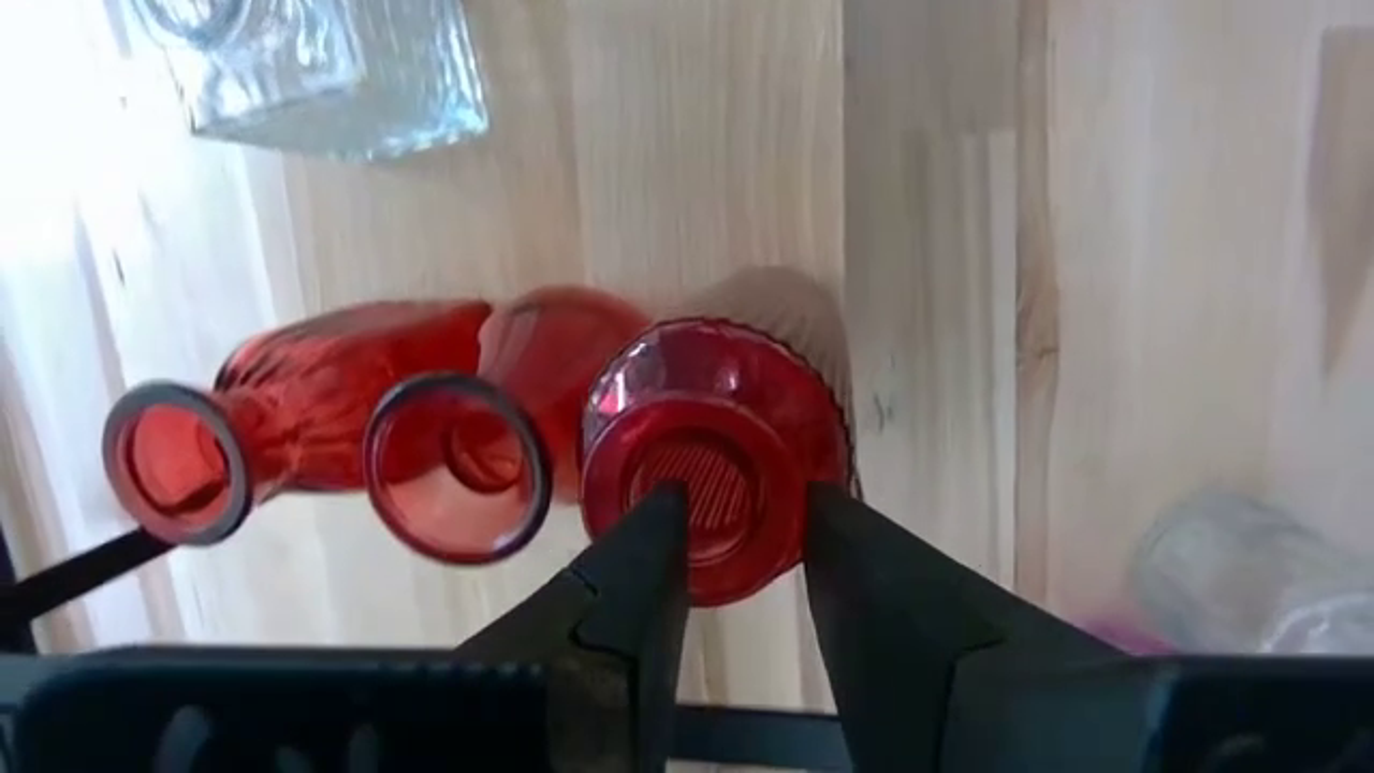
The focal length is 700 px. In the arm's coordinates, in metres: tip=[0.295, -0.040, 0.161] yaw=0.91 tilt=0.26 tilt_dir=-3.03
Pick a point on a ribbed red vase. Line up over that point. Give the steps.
Ribbed red vase: pixel (718, 404)
Where the gripper would land: (758, 505)
Offset right in the image ≈ -0.006 m
Offset up in the image ≈ 0.016 m
Image right, in the arm's axes = (cos(yaw), sin(yaw)) = (cos(0.91), sin(0.91)) = (0.614, 0.790)
Image up, in the arm's axes = (-sin(yaw), cos(yaw)) = (-0.790, 0.614)
Move = offset right × image right + offset up × image up = -0.006 × (0.614, 0.790) + 0.016 × (-0.790, 0.614) = (-0.016, 0.005) m
Target = tip + move = (0.295, -0.040) + (-0.016, 0.005) = (0.279, -0.035) m
Length of the move = √((-0.016)² + 0.005²) = 0.017 m
Lined up to begin with (within 0.02 m)? 0.017 < 0.02, so yes
